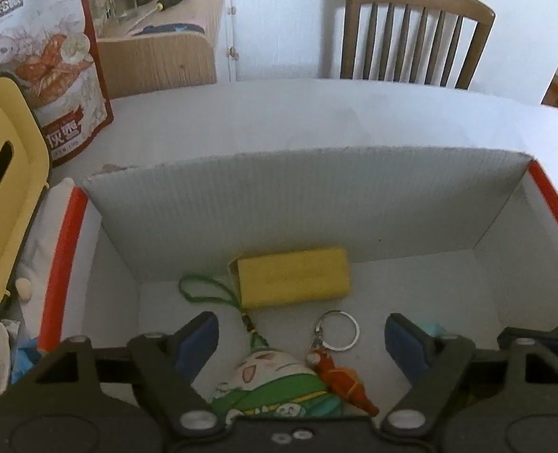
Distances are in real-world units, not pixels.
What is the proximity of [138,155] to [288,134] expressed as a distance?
154 mm

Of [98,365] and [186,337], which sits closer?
[98,365]

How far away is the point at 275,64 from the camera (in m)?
1.022

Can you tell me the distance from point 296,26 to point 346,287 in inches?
37.29

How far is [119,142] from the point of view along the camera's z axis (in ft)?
1.144

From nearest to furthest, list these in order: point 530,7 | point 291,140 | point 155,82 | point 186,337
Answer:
1. point 186,337
2. point 291,140
3. point 155,82
4. point 530,7

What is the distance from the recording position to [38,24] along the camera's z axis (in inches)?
8.85

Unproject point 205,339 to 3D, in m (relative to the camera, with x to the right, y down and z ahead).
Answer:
(-0.028, 0.043, 0.127)

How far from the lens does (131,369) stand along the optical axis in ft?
0.291

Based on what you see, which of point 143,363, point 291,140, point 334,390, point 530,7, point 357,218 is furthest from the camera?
point 530,7

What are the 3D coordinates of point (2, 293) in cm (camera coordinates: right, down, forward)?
(-22.1, 5.0, 21.3)

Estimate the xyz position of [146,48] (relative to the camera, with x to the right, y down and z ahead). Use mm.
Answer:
(-164, -216, 369)

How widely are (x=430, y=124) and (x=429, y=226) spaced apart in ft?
0.633

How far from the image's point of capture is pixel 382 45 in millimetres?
889

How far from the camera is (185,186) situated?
18.1 cm

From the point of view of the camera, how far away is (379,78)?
38.58 inches

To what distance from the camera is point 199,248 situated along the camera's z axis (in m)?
0.223

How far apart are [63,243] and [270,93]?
0.312 metres

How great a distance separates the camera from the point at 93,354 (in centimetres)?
8.3

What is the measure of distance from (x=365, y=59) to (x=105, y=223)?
0.939 m

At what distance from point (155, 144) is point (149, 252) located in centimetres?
16.8

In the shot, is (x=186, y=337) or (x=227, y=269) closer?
(x=186, y=337)

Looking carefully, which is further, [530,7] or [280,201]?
[530,7]
